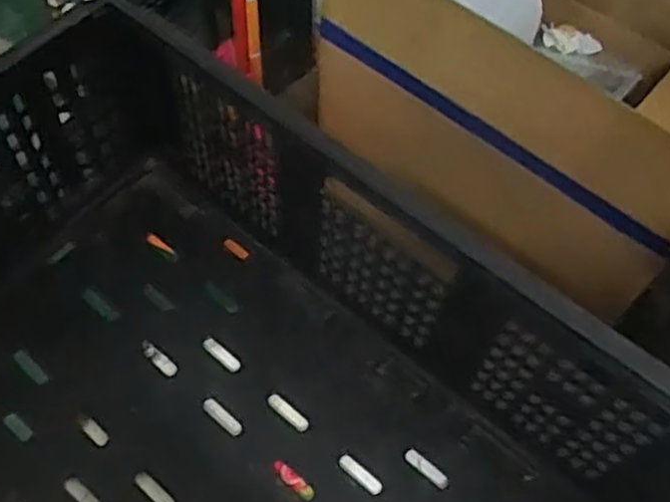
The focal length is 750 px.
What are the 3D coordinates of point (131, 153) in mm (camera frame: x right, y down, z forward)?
(-200, -95, 725)

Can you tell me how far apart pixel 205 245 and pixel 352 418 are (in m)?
0.220

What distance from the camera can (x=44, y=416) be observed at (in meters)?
0.644

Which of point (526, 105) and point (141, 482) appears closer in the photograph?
point (141, 482)

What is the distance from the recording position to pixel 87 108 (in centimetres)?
65.0

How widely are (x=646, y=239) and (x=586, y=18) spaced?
0.349m

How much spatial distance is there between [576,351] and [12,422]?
45.9 cm

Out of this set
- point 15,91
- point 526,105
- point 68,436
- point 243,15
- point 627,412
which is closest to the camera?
point 627,412

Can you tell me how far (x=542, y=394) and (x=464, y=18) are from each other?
21.15 inches

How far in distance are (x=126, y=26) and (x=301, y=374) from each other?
33.2cm

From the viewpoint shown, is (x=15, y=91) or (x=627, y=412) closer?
(x=627, y=412)

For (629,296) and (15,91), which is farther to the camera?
(629,296)

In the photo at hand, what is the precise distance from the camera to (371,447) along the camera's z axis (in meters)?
0.638

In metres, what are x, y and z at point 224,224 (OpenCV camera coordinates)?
(-0.110, -0.027, 0.742)

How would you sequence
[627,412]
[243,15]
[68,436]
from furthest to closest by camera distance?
[243,15] > [68,436] > [627,412]

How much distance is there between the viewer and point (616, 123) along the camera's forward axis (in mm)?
854

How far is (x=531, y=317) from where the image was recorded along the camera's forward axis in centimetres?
48.5

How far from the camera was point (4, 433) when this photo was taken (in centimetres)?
63.4

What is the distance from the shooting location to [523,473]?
2.096ft

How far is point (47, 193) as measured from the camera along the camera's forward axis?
0.676 m

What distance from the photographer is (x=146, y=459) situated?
629 millimetres

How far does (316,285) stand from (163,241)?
0.156 m

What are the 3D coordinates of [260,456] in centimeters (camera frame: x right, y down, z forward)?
(-6.2, 16.9, 63.1)
